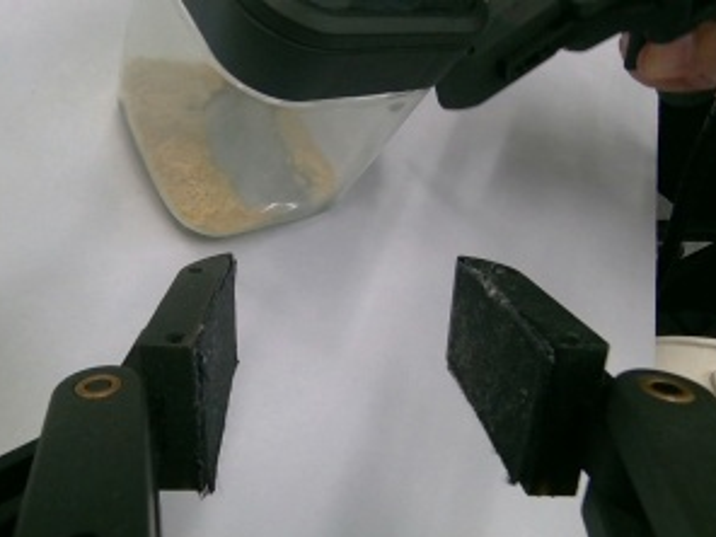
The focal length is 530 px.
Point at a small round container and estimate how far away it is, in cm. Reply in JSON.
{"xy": [255, 158], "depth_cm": 17.5}
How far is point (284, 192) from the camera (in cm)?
18.3
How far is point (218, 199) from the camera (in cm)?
18.0
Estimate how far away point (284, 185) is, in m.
0.180
